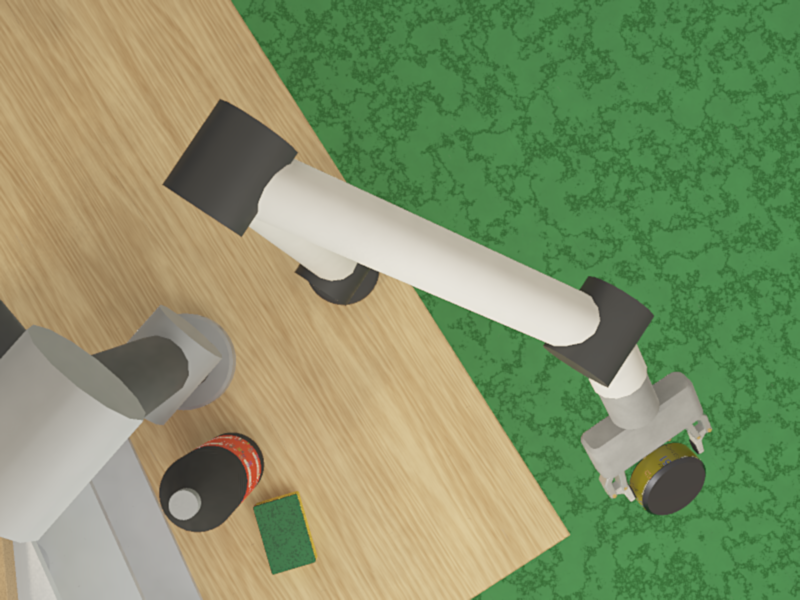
### Distance of the sponge seen at <285, 532> from the lens in cm?
128 cm

### Give the 3D distance separating the bottle seen at <211, 482> and pixel <150, 575>. Use cm.
33 cm

### How far away does pixel <150, 575> sit from the point where this was shot in cm?
129 cm

### Can you tell how far the can seen at <668, 479> is from the camera in cm?
108 cm

### What's the camera depth reading for pixel <434, 127> in cm?
227 cm

### Tell which is farther away: pixel <96, 455> or the bottle seen at <211, 482>.
the bottle seen at <211, 482>

